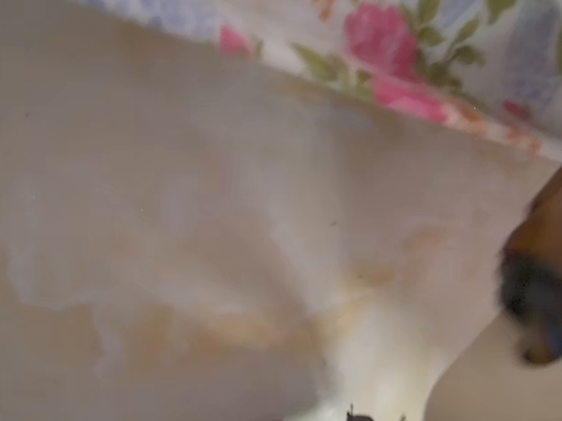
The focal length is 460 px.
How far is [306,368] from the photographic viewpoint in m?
0.10

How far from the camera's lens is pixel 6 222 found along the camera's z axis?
73 millimetres

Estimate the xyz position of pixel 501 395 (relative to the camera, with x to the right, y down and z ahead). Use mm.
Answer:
(37, 28, 74)

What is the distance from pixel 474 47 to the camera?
0.340 ft

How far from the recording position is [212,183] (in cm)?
8.5

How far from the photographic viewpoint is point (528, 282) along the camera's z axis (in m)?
0.08

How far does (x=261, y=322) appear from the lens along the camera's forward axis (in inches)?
3.73

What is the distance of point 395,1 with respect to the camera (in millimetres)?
92

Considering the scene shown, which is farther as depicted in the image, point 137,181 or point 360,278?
point 360,278

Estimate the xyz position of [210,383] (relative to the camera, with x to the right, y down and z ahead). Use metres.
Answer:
(-0.013, 0.032, 0.092)

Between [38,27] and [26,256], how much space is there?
0.03 meters

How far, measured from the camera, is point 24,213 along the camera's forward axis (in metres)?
0.07

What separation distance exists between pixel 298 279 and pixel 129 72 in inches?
1.95

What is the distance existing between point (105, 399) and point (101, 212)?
0.103 feet

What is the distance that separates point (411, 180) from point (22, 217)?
3.05 inches

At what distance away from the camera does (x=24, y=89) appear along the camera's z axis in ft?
0.23

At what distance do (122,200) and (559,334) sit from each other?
0.08 m

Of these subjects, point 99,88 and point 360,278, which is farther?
point 360,278

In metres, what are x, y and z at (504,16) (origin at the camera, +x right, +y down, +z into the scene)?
(0.055, -0.044, 0.106)

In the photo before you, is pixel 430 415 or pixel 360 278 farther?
pixel 360 278

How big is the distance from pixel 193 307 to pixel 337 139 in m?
0.04
